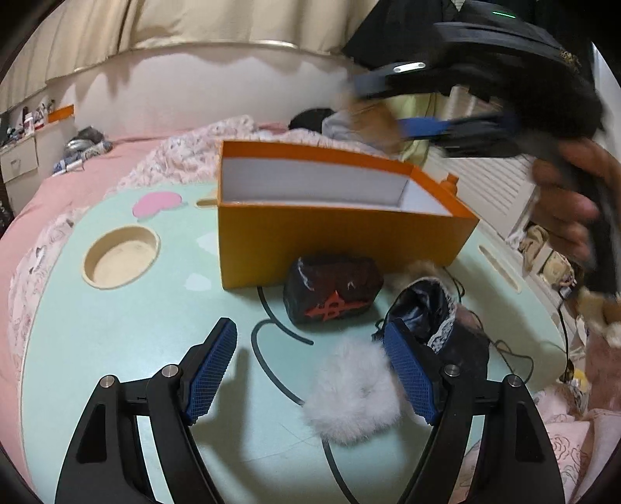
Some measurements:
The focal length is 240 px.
What's the distance to pixel [499, 354] from the camera position?
Answer: roughly 15.9 cm
Find the real distance, not the image one, between pixel [164, 226] and pixel [345, 139].
Answer: roughly 115.1 cm
Judge whether pixel [309, 322] lies more than 30 cm away from the camera.
Answer: no
camera to pixel [215, 270] distance pls
Answer: roughly 16.9 cm
